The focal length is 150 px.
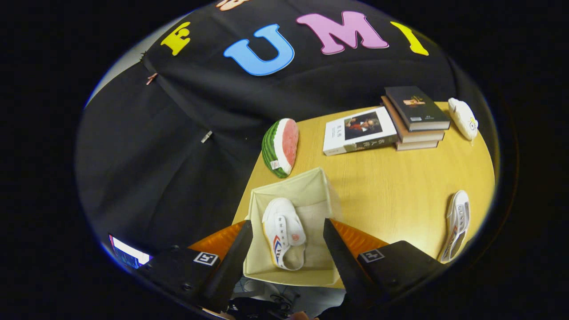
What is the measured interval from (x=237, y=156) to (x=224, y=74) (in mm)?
698

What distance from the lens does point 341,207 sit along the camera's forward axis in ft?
1.299

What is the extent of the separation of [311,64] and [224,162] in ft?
3.043

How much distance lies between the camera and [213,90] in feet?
2.215

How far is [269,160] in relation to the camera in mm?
576

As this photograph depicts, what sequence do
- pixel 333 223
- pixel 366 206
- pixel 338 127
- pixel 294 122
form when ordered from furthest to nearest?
pixel 294 122 → pixel 338 127 → pixel 366 206 → pixel 333 223

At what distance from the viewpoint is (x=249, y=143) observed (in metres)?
1.031

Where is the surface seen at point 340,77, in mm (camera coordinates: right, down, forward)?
(255, -500, 559)

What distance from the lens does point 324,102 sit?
0.703 m

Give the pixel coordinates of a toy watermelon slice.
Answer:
(280, 147)

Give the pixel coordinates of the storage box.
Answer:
(306,186)

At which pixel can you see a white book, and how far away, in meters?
[358, 131], 0.461 meters

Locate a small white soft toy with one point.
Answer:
[463, 118]

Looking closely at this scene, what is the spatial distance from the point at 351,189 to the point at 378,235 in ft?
0.609

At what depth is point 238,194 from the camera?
106.8 cm

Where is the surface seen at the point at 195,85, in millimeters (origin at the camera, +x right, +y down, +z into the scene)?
(-569, -564, 627)

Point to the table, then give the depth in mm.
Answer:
(391, 190), 338 mm

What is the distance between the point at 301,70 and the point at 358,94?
1.068ft

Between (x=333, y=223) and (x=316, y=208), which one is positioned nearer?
(x=333, y=223)

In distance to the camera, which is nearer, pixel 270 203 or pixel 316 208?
pixel 270 203

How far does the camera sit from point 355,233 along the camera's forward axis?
10.5 centimetres

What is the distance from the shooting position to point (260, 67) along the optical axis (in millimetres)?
569
